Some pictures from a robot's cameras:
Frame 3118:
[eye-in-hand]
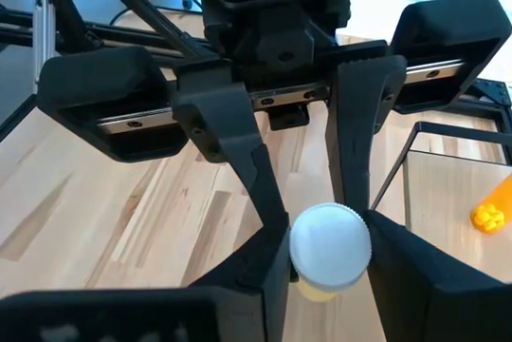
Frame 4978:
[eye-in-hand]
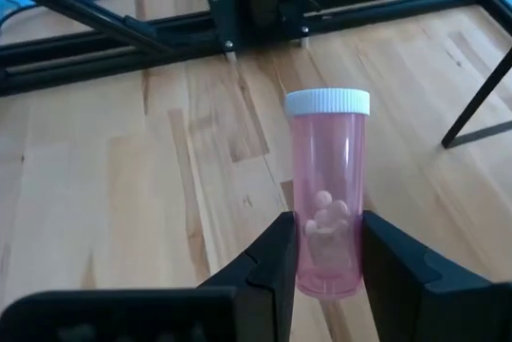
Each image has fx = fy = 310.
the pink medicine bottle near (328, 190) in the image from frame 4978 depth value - 9.6 centimeters
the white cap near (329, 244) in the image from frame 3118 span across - 2.4 centimeters
